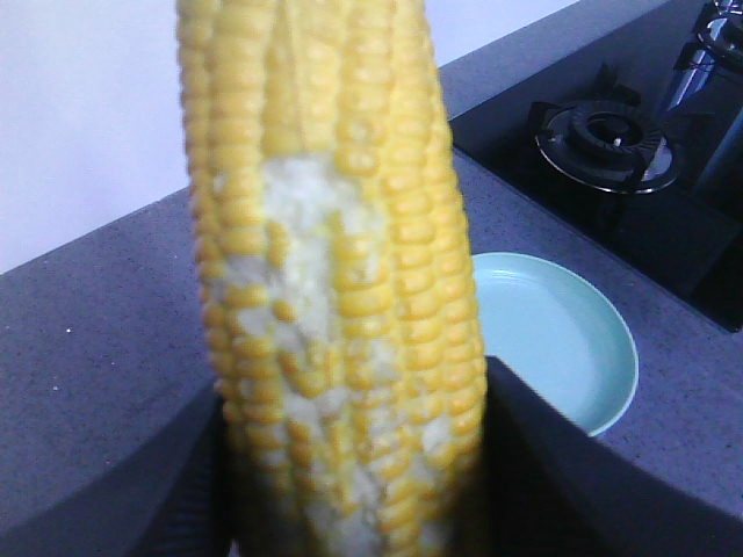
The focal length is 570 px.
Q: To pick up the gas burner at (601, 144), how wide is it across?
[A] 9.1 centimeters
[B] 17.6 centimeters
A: [B] 17.6 centimeters
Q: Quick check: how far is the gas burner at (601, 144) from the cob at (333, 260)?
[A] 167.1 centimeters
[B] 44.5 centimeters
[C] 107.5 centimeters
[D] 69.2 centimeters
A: [D] 69.2 centimeters
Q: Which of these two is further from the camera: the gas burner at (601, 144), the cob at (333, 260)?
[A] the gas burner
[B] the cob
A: [A] the gas burner
